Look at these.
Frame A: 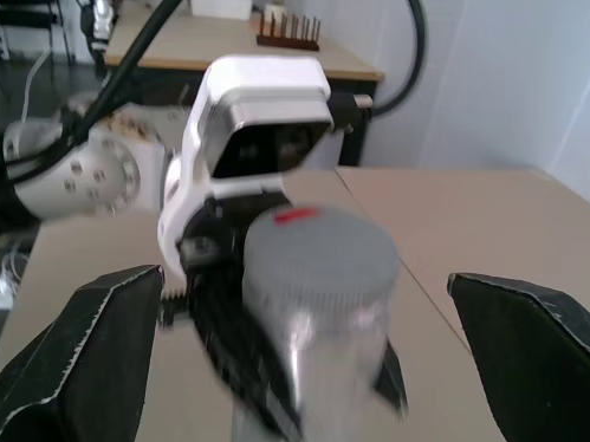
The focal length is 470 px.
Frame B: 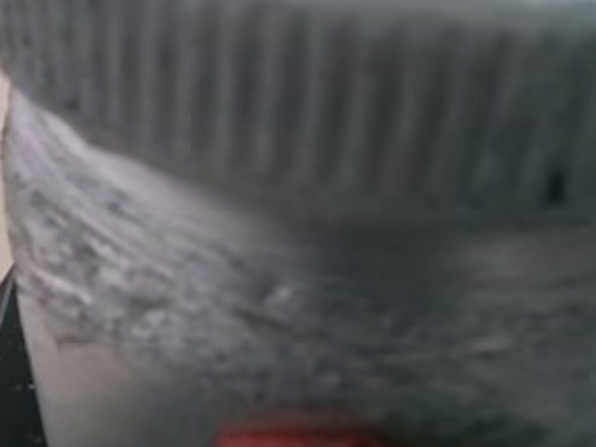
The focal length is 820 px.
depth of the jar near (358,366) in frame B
roughly 5.8 cm
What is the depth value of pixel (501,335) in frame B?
roughly 5.8 cm
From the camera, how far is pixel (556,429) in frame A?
roughly 7.2 cm
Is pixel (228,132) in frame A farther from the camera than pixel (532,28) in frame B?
yes
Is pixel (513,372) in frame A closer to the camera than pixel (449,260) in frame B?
no
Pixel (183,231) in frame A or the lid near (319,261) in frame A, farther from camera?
pixel (183,231) in frame A
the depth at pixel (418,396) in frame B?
roughly 5.9 cm
